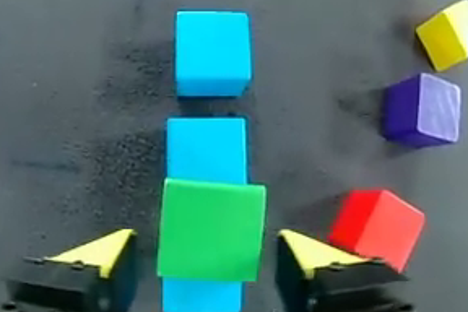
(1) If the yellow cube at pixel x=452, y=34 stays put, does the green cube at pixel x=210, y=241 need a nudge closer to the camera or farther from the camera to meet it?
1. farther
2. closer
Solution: 1
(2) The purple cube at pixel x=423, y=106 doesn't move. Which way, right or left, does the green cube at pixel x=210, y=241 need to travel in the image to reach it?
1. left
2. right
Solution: 2
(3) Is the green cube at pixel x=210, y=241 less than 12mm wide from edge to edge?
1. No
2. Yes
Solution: 1
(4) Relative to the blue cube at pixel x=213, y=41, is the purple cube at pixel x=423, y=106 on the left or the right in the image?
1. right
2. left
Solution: 1
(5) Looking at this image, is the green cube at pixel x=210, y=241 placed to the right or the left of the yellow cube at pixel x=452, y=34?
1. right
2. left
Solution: 2
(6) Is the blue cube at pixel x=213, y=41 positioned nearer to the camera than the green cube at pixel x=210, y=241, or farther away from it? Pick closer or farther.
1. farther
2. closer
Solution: 1
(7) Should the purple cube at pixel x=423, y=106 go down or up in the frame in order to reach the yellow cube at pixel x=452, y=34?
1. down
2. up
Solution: 2
